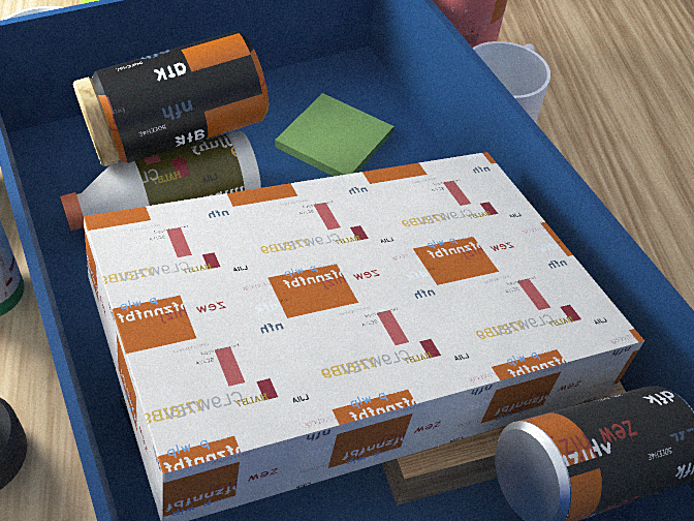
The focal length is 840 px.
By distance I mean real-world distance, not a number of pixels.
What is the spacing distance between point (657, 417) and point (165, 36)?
1.783ft

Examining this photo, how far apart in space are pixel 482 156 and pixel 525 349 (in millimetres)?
202

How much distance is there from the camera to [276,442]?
1.519 feet

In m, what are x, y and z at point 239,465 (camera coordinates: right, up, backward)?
(-0.060, -0.114, -0.464)

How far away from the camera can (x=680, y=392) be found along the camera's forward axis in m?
0.594

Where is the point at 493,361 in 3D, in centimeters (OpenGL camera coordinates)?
(9.2, -6.3, -53.1)

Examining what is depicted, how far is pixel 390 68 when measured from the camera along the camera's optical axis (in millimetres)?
876

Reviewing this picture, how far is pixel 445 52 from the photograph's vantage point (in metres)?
0.759

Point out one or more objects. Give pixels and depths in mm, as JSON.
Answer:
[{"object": "jar", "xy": [172, 98], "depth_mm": 653}, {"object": "box", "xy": [341, 326], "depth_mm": 531}, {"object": "bottle", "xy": [168, 178], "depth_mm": 690}, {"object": "can", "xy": [599, 455], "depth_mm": 498}]

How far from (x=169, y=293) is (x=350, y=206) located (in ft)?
0.515

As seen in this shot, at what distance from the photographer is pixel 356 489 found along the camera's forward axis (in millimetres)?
595

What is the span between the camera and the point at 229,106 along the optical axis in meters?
0.672

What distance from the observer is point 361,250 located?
584mm

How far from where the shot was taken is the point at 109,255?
54.3cm
